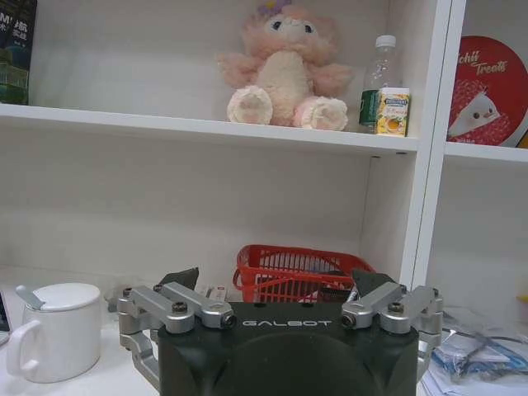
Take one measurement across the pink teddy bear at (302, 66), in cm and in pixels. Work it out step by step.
Actual size ≈ 23.9 cm
Edge pixels: (217, 59), (351, 71)
Size in pixels = √((351 − 217)² + (71 − 59)²) = 135 px
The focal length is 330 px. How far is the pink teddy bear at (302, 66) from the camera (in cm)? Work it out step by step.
Depth = focal length × actual size / size in pixels = 330 × 23.9 / 135 = 58.4 cm
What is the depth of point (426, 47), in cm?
45.3
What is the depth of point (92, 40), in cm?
69.7
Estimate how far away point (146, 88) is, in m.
0.700
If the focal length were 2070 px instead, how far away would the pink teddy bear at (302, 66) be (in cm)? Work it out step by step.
Depth = focal length × actual size / size in pixels = 2070 × 23.9 / 135 = 366.5 cm
